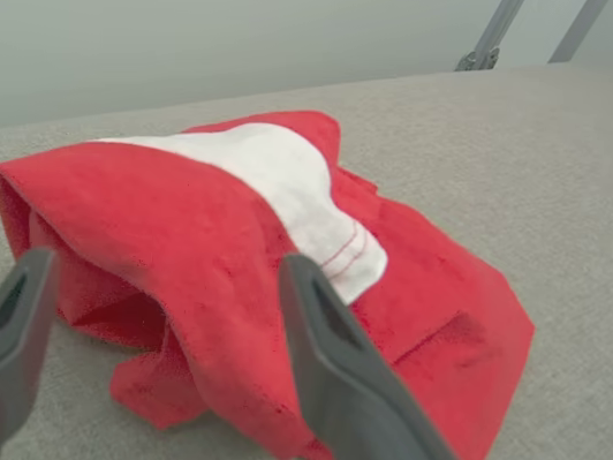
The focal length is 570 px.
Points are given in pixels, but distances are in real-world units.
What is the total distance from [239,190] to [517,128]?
40.0cm

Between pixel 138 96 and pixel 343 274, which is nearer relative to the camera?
pixel 343 274

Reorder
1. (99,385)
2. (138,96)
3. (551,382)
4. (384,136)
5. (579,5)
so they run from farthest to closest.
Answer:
1. (579,5)
2. (138,96)
3. (384,136)
4. (551,382)
5. (99,385)

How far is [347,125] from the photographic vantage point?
0.45 m

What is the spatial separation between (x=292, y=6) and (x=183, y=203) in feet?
2.43

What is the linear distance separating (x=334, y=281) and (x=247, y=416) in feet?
0.17

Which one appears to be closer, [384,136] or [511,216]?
[511,216]

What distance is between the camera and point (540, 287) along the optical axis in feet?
1.14

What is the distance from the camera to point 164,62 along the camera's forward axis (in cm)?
74.4

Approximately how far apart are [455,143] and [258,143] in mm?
302

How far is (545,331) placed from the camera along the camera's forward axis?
31.9 centimetres

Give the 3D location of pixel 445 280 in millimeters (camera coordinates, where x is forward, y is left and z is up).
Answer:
(226, -50, -19)

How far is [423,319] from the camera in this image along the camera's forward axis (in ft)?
0.69

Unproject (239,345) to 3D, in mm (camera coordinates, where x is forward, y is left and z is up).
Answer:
(153, 18, -32)

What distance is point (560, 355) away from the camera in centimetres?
31.0

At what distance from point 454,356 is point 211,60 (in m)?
0.67

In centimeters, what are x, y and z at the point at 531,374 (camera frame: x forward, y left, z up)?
(29.4, -10.4, -6.8)

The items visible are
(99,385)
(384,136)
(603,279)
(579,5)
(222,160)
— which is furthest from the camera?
(579,5)

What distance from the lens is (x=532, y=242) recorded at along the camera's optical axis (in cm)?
38.1

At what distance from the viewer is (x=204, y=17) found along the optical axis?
74.0cm

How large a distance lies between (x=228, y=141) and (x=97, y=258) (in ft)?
0.21

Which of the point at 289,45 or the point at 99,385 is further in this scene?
the point at 289,45

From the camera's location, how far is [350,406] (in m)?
0.08
